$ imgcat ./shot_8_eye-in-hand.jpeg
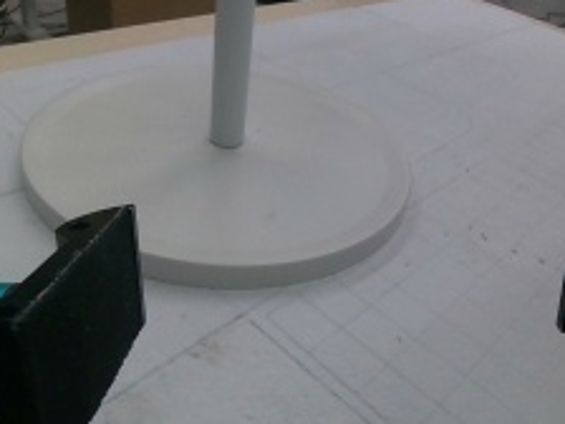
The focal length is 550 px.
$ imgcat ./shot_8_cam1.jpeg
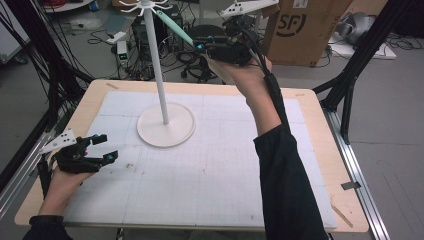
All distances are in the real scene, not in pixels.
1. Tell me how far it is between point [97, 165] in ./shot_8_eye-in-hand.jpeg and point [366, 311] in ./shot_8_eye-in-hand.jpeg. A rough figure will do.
Looks like 6 inches.
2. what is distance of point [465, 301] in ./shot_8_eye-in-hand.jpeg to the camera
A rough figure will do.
About 10 inches.
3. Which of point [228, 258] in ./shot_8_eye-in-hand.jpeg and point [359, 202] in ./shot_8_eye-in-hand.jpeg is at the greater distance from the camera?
Point [359, 202] in ./shot_8_eye-in-hand.jpeg lies farther out.
